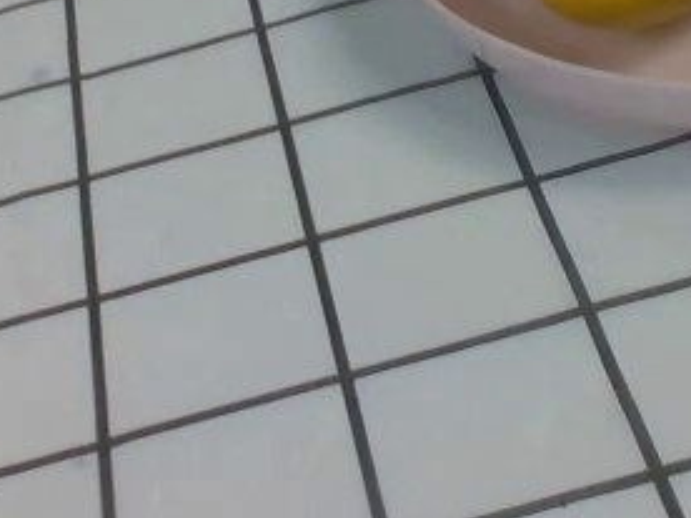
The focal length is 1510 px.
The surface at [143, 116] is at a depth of 0.365 meters.
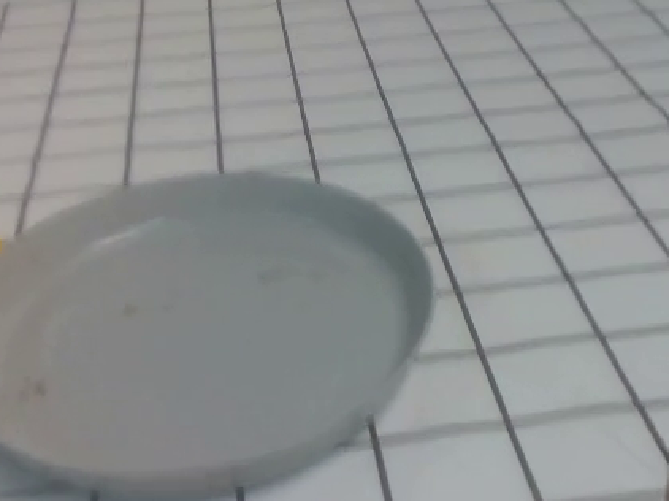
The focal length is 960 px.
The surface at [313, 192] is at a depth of 0.474 meters.
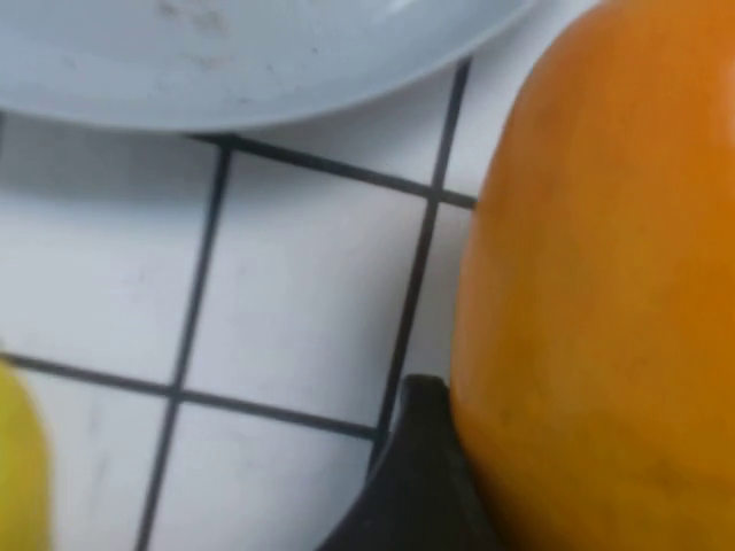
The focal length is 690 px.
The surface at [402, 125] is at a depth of 0.177 meters.
